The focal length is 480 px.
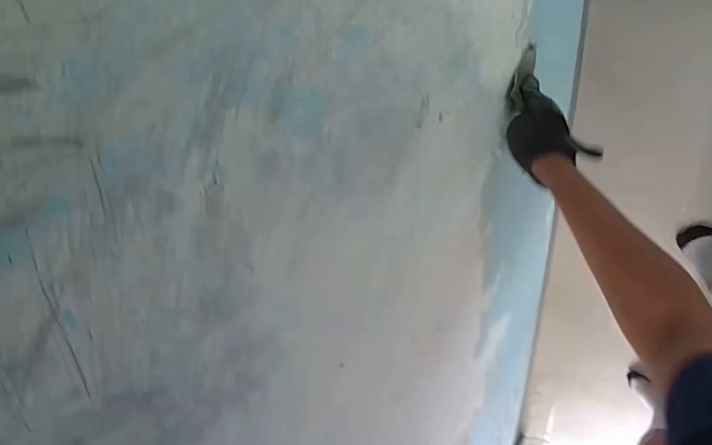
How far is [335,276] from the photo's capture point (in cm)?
31.6

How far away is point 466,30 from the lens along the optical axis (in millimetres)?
396

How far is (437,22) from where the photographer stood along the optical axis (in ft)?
1.140

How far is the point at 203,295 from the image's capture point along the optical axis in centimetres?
21.6

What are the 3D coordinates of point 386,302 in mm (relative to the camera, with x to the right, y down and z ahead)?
(24, 66, 392)

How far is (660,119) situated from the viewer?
3.022 ft

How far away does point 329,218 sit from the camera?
296 millimetres

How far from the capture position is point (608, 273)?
40.7 centimetres

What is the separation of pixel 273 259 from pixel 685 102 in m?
1.027

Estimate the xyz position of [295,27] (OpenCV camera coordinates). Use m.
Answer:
(-0.034, -0.096, 0.224)

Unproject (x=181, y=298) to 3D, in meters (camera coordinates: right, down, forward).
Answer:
(-0.081, 0.034, 0.204)

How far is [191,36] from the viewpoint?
175 millimetres

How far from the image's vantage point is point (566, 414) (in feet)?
4.989
